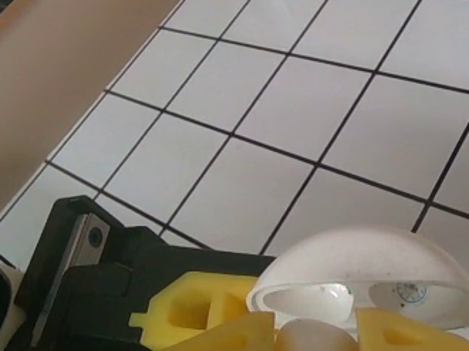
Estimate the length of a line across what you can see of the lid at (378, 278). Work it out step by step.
Physical size: about 4.2 cm
Endpoints: (257, 282), (468, 276)
Size in pixels = sqrt((468 - 257)^2 + (282 - 276)^2) = 211 px
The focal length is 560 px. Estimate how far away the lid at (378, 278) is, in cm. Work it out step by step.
Depth = focal length * physical size / size in pixels = 560 * 4.2 / 211 = 11.1 cm
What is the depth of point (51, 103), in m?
0.662
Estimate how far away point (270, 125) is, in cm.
50.1
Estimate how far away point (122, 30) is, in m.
0.707
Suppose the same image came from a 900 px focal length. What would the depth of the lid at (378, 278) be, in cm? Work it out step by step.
Depth = focal length * physical size / size in pixels = 900 * 4.2 / 211 = 17.9 cm
